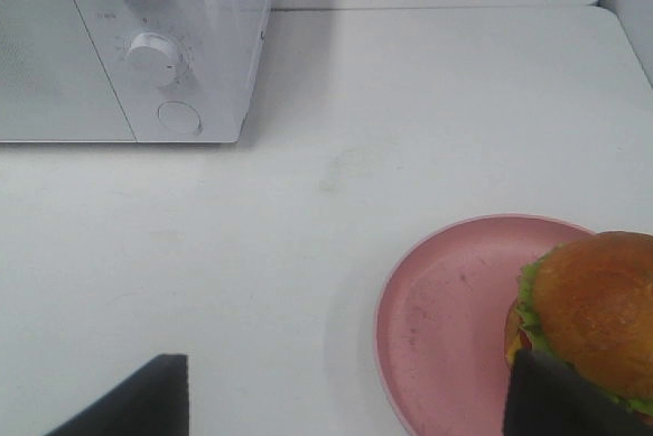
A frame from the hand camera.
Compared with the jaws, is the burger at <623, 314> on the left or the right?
right
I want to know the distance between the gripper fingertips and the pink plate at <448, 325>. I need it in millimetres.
290mm
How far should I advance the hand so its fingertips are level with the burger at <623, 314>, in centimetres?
16.8cm
